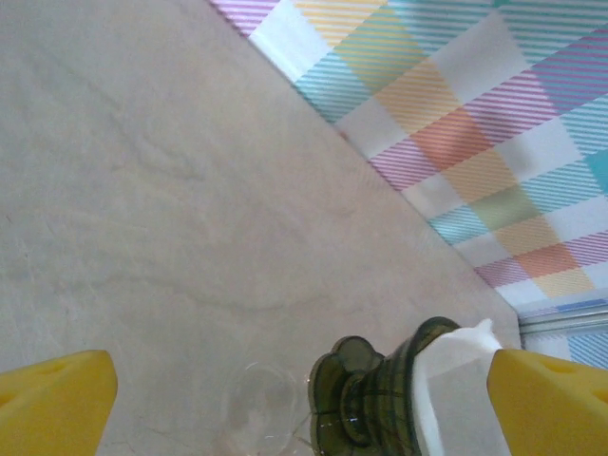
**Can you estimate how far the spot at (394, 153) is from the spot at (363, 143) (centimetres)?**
Somewhere around 5.3cm.

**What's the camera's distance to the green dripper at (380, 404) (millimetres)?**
Roughly 210mm.

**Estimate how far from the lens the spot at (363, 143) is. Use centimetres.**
Somewhere near 59.9cm.

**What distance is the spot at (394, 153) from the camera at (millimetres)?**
Maybe 600mm.

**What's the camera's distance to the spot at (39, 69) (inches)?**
Estimated at 11.9in.

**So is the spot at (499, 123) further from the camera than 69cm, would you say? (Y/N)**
N.

